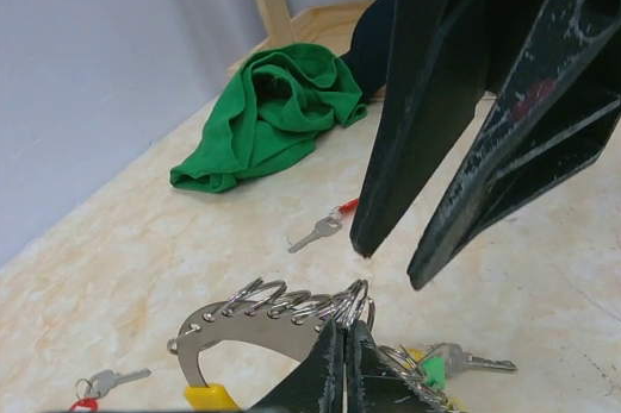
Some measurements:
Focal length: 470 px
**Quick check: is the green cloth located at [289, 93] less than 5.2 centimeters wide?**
No

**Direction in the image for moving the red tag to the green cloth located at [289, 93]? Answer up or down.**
Up

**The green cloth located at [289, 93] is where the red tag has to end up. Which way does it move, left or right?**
Right

